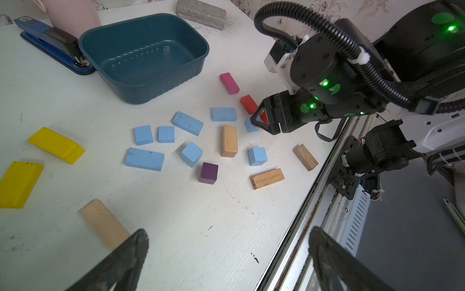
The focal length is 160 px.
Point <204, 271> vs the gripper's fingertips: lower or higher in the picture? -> Lower
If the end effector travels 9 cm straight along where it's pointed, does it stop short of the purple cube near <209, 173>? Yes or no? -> Yes
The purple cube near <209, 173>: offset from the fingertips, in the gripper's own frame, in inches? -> 1.5 in left; 3.8 in down; 7.3 in forward
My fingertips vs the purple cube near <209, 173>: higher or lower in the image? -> Lower
